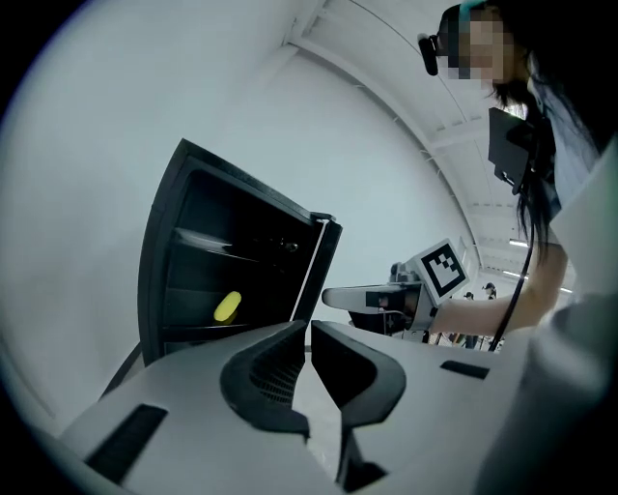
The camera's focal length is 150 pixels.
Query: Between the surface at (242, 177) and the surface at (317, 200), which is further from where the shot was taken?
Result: The surface at (317, 200).
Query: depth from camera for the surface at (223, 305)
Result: 15.9 in.
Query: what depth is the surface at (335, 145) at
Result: 41.4 in.
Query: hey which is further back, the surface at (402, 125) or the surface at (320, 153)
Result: The surface at (402, 125).
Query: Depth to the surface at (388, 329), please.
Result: 6.7 in.
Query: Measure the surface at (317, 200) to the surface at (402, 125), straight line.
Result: 64.6 in.
